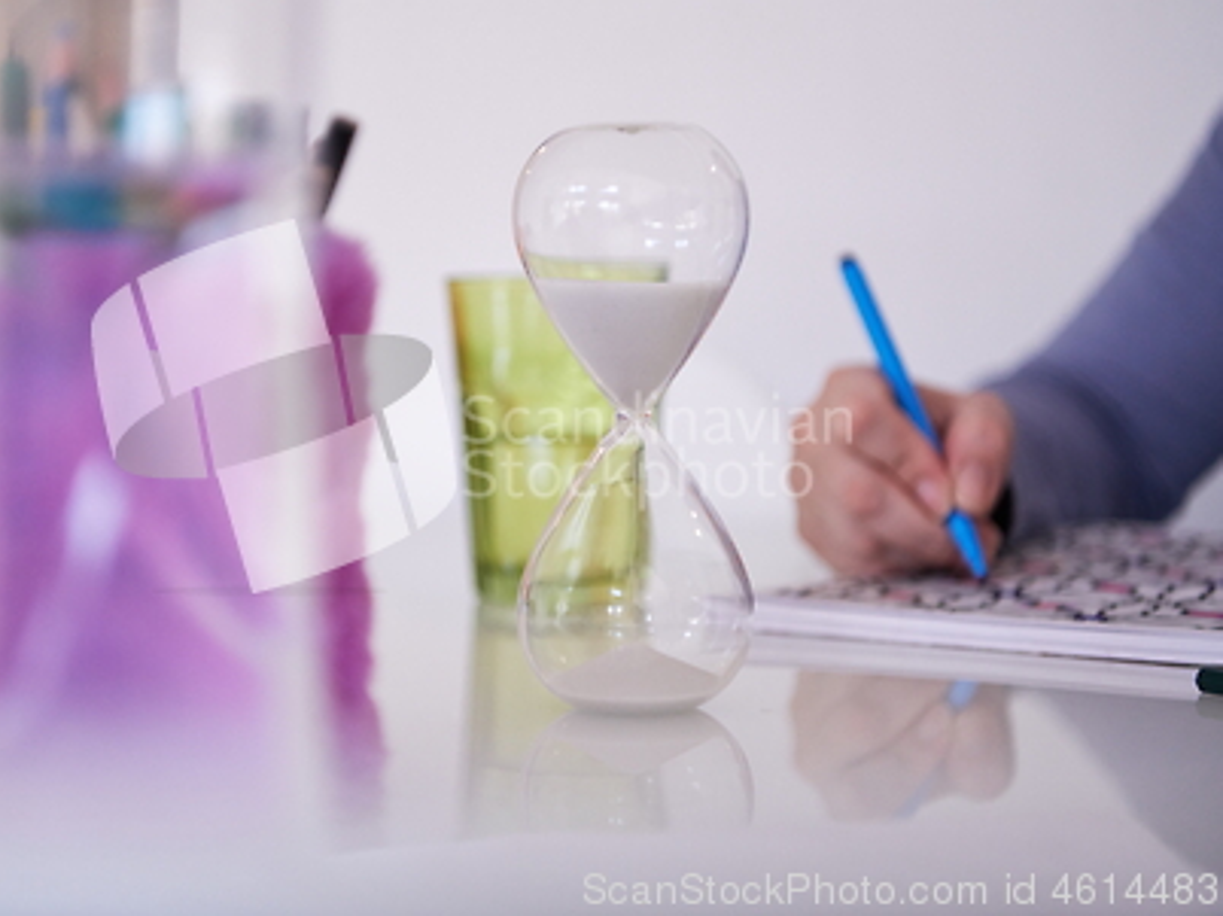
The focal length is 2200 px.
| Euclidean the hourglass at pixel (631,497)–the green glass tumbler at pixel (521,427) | 5 inches |
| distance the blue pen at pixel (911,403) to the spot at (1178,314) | 14 inches |
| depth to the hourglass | 26 inches |
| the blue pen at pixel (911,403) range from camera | 33 inches |
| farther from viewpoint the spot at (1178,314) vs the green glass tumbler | The spot at (1178,314) |
